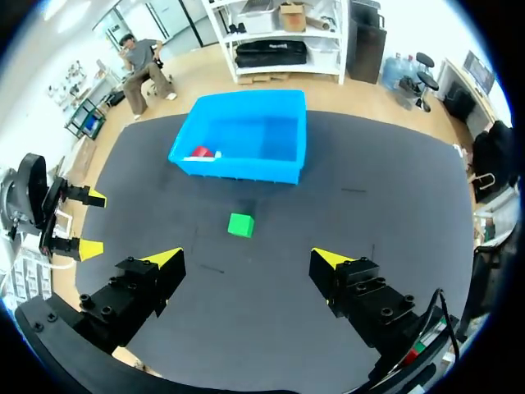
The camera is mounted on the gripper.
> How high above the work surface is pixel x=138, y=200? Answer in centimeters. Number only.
0.0
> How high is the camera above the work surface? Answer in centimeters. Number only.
27.0
